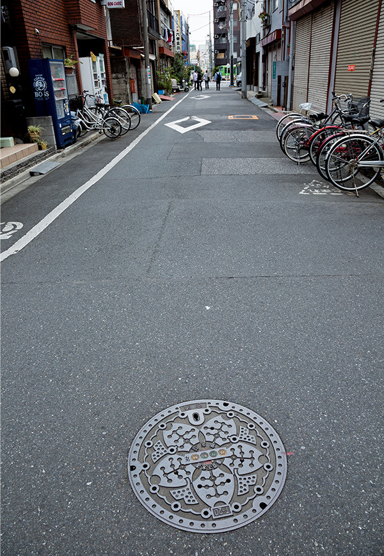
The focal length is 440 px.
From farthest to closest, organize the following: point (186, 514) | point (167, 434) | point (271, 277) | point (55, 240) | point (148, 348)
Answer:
point (55, 240)
point (271, 277)
point (148, 348)
point (167, 434)
point (186, 514)

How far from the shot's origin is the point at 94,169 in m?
10.0

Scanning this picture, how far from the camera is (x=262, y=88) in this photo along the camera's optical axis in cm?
3316

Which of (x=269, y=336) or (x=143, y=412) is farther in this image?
(x=269, y=336)

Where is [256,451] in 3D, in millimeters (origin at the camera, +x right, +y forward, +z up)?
(368, 2516, -995)

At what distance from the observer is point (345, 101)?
34.9 feet

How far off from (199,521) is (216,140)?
12.4m

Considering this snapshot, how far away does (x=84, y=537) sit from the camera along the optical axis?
2098mm

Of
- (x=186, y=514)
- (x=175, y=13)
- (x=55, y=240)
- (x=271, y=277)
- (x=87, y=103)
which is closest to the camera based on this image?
(x=186, y=514)

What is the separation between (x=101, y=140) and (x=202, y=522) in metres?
14.2

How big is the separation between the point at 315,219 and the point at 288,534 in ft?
16.1

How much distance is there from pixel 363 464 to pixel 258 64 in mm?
37447

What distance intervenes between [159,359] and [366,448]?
1.54 meters

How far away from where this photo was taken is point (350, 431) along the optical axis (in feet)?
8.64

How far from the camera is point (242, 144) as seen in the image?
41.3 feet

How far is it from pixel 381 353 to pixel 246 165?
24.1ft

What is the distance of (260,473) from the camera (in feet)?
7.86

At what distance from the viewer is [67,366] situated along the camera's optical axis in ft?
10.9

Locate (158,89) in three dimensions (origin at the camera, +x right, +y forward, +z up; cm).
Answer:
(-293, 3838, 1651)

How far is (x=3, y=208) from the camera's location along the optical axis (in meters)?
7.54

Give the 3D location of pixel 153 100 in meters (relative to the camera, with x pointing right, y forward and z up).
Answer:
(-2.50, 28.91, 11.72)

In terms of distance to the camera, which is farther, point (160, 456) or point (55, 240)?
point (55, 240)

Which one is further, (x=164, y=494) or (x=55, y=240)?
(x=55, y=240)
